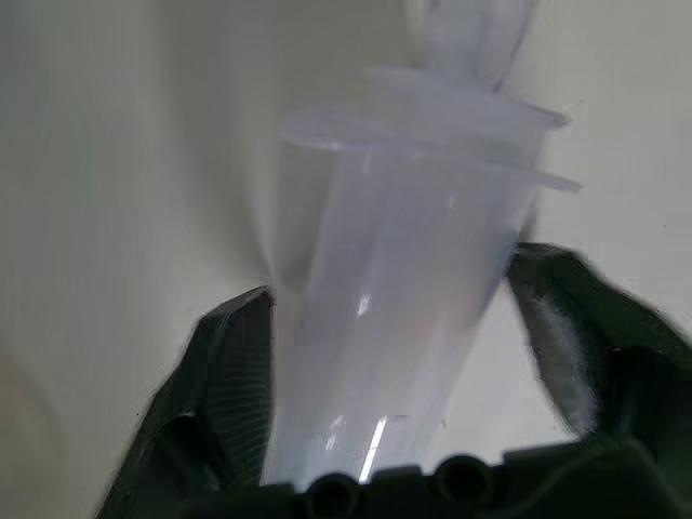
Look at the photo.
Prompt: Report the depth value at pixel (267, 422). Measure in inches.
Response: approx. 3.4in

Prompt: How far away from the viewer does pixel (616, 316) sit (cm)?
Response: approx. 6.8cm

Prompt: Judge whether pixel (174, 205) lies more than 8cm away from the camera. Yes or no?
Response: yes

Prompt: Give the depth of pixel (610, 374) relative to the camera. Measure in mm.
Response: approx. 65mm

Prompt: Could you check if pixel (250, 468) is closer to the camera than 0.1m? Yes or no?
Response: yes

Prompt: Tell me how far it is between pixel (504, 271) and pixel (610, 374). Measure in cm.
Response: approx. 3.2cm

